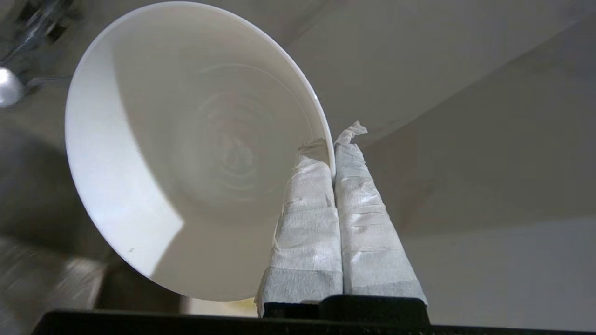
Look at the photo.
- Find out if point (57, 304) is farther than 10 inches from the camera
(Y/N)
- Y
